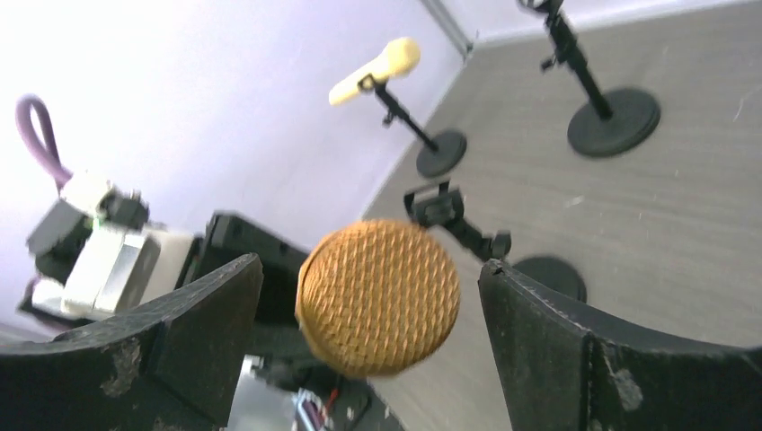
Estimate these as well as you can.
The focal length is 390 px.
From where the picture was taken, the golden-brown microphone @ <379, 283> is about 0.101 metres away.
A gripper closing on the golden-brown microphone @ <379, 283> needs an opening of about 0.045 metres.
